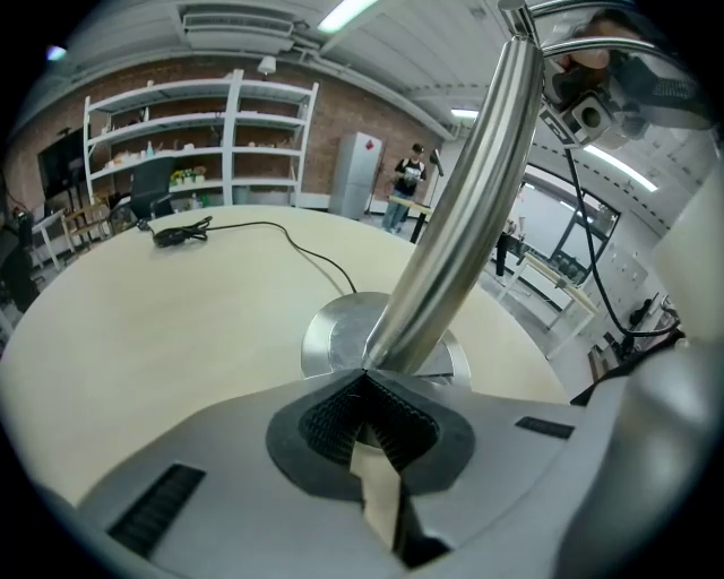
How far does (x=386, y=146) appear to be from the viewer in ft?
9.917

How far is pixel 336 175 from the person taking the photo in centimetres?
275.5

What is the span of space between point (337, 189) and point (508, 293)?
11.168 ft

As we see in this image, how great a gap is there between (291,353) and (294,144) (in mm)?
3180

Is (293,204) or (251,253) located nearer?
(251,253)

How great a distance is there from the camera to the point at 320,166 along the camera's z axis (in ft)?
8.759

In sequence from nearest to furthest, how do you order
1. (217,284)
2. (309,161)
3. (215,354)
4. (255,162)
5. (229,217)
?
(215,354) → (217,284) → (229,217) → (255,162) → (309,161)

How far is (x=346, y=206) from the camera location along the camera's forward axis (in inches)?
112.67

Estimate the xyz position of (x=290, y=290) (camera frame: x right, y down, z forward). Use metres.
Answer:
(-0.091, 0.004, 0.195)

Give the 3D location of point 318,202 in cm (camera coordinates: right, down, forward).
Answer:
(-94.0, -165.6, 310.8)

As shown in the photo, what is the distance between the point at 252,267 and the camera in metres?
0.209

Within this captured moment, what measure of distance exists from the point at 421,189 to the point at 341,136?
2806 millimetres

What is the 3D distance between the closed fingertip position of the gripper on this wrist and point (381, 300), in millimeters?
71

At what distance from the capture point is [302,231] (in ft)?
1.143

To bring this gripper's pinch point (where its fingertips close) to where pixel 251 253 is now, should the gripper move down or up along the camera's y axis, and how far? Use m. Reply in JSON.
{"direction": "up", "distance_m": 0.104}

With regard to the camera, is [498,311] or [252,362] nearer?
[252,362]

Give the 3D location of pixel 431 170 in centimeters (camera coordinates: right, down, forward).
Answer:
(186.9, -333.5, 414.8)

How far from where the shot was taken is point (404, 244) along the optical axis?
42.3cm

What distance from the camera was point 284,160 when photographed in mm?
2241

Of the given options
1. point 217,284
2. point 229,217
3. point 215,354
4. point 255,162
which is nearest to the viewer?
point 215,354

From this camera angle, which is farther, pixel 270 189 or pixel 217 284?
pixel 270 189

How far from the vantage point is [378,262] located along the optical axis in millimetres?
308

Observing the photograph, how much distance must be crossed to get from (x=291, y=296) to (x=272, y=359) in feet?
0.259

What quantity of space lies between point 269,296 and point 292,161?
313.8cm

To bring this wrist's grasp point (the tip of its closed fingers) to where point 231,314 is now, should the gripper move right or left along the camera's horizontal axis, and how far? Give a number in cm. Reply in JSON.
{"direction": "left", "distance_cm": 14.2}

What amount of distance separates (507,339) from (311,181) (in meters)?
3.471

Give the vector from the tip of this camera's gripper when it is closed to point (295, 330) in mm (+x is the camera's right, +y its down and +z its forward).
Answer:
(-75, -11, 43)
